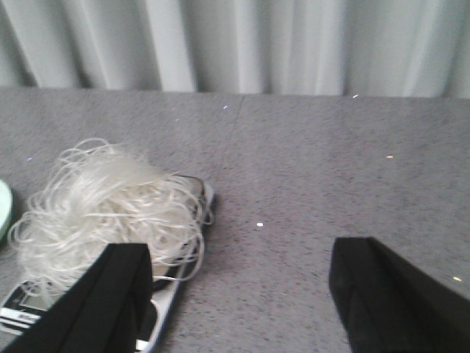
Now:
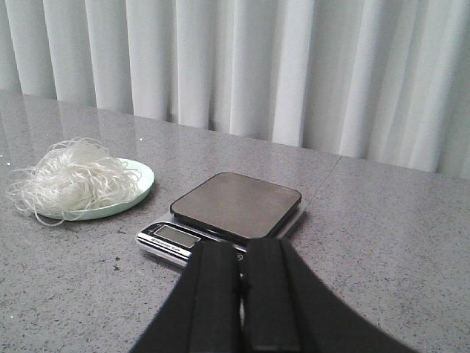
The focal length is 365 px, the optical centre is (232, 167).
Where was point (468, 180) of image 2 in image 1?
[378, 97]
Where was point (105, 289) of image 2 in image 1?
out of view
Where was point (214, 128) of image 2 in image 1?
[90, 81]
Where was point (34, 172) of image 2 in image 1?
out of view
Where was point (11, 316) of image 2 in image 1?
out of view
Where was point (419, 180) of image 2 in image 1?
[329, 109]
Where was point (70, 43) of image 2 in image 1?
out of view
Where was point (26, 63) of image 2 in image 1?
out of view
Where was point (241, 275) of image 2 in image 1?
on the gripper
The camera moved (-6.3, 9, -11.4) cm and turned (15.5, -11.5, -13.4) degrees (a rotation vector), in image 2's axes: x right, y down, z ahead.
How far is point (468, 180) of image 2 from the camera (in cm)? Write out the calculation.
Match in image 1: (378, 97)
Lens distortion: small
Without the rotation = (378, 97) rotated by (-15.5, 11.5, 13.4) degrees = (473, 243)
Shift in y = 243 − 180 = 63 px
Pixels from centre = 243 − 167 = 76 px
Depth = (focal length × move down − pixels from centre × move ahead) ÷ shift = (365 × 9 − 76 × (-11.4)) ÷ 63 = (3285 − (-866.4)) ÷ 63 = 4151.4 ÷ 63 = 65.9 cm
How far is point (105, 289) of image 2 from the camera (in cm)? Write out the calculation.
Match in image 1: out of view, so can't triangulate
Estimated depth ≈ 37.5 cm
